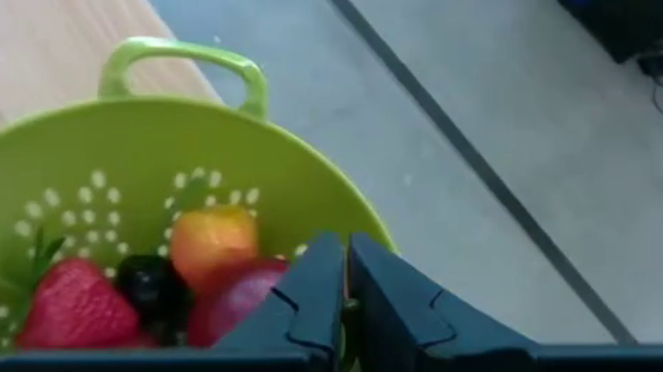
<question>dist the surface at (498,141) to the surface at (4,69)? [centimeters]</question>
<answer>about 174.8 cm</answer>
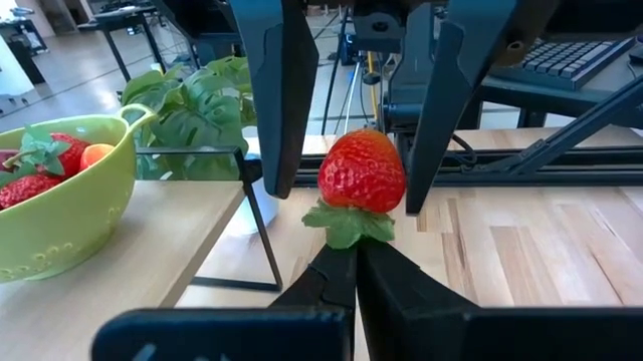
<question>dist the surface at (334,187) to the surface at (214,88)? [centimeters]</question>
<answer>about 25.6 cm</answer>
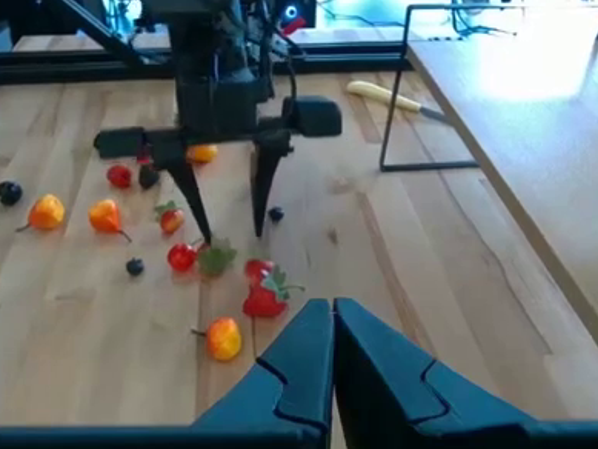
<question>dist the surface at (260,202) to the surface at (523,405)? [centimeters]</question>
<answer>about 24.8 cm</answer>
